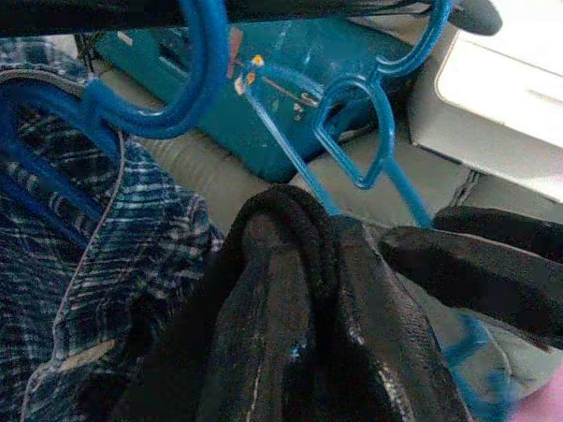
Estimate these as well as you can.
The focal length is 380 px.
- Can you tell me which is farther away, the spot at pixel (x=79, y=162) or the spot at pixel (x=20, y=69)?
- The spot at pixel (x=79, y=162).
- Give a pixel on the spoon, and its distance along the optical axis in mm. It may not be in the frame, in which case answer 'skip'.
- skip
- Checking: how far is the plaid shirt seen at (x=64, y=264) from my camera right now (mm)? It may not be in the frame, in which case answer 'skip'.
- 215 mm.
